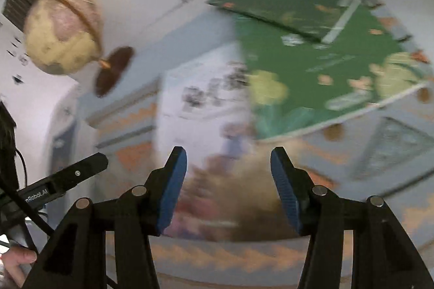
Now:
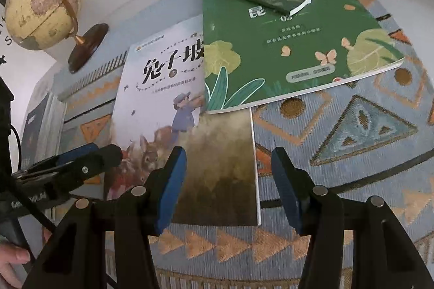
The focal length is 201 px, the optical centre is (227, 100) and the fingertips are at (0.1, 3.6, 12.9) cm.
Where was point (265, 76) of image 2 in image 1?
[309, 105]
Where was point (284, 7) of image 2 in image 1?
[318, 35]
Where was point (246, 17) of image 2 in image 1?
[282, 45]
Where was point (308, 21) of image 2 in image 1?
[340, 48]
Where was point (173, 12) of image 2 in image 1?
[204, 37]
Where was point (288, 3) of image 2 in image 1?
[320, 31]
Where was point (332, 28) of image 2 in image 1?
[362, 55]
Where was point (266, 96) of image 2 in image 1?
[311, 123]
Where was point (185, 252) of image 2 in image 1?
[240, 267]
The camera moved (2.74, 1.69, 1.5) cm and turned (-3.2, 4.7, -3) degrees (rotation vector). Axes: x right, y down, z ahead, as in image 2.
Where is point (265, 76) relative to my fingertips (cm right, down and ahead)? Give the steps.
Same point in image 1: (309, 105)
Lens distortion: too large to triangulate
Estimated depth ≈ 15.3 cm
Right of the camera = (x − centre x) × depth / focal length = (265 − 227) × 15.3 / 201 = 2.9 cm
Down from the camera = (y − centre y) × depth / focal length = (76 − 100) × 15.3 / 201 = -1.8 cm
From the fingertips = (right, down, depth) − fingertips = (2.9, -1.8, 15.3) − (0.1, 3.6, 12.9) = (2.8, -5.4, 2.4) cm
Between the fingers? no
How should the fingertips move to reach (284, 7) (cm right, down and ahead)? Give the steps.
Same point in image 1: (318, 35)
Lens distortion: too large to triangulate
Estimated depth ≈ 17.2 cm
Right of the camera ≈ 5.4 cm
Down from the camera ≈ -8.9 cm
From the fingertips = (right, down, depth) − fingertips = (5.4, -8.9, 17.2) − (0.1, 3.6, 12.9) = (5.3, -12.5, 4.3) cm
Between the fingers? no
